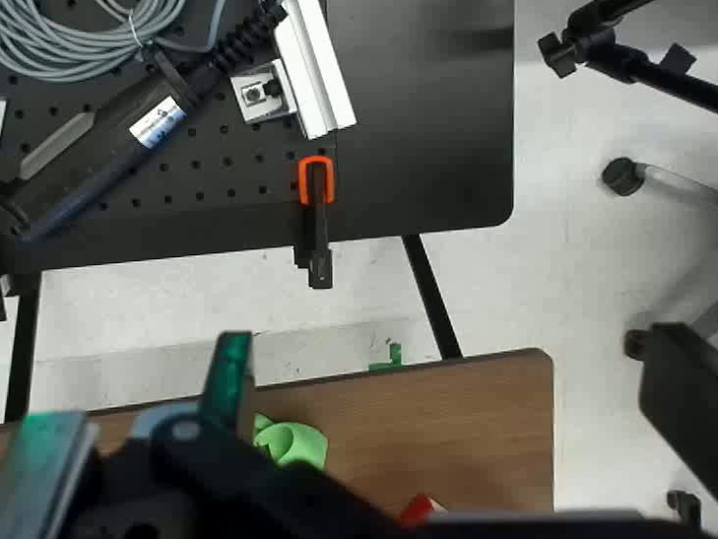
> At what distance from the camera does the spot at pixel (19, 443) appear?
0.3 ft
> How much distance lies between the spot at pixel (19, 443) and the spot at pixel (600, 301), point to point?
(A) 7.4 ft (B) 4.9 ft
B
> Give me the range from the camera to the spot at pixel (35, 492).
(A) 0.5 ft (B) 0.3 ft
B
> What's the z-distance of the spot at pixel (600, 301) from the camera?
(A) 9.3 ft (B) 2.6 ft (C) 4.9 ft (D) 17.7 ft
C
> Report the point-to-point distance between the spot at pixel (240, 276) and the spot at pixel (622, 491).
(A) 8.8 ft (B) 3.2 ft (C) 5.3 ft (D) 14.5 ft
B
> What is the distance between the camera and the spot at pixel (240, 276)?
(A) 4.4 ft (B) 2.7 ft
A
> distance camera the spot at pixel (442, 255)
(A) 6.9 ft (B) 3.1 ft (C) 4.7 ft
C
